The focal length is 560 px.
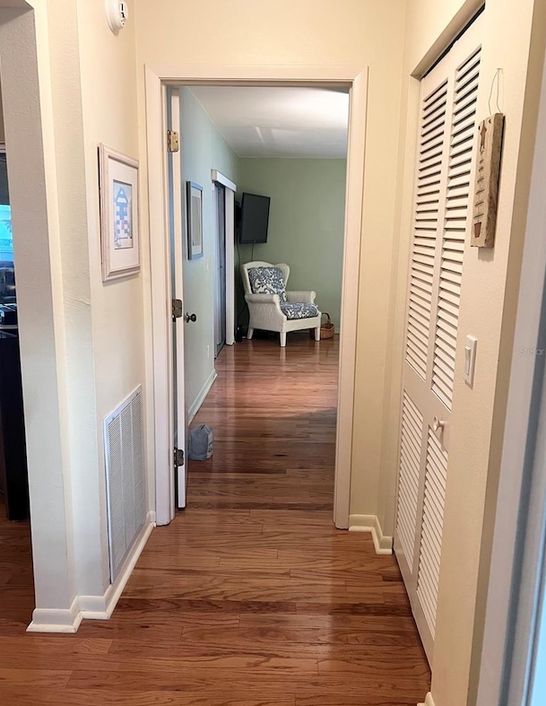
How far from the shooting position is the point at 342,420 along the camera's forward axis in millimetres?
2667

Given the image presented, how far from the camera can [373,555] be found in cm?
256

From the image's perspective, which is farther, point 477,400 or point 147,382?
point 147,382

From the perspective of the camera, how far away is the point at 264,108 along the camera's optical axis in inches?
184

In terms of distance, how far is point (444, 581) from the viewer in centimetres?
154

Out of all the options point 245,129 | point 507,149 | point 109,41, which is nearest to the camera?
point 507,149

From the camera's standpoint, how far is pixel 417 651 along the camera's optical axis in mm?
1967

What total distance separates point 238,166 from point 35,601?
261 inches

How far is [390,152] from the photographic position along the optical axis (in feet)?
7.99

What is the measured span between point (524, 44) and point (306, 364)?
5.18 metres

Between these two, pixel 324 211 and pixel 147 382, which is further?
pixel 324 211

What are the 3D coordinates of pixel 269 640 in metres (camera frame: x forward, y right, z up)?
(2.02, -0.01, -1.03)

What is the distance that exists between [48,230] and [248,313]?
601cm

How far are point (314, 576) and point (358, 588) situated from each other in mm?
195

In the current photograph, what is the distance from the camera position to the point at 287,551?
8.49 feet

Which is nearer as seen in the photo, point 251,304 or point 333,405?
point 333,405

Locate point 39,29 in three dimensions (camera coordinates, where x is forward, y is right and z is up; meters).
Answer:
(1.70, -0.71, 0.98)

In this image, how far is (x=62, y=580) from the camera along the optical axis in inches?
79.8

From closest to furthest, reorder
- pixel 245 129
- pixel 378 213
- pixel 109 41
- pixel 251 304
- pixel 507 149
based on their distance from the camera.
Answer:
pixel 507 149 → pixel 109 41 → pixel 378 213 → pixel 245 129 → pixel 251 304

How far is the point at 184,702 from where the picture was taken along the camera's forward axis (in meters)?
1.75

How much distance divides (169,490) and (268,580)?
27.3 inches

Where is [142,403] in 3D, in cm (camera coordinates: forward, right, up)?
(257, -60, -23)

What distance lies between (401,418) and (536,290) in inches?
57.0
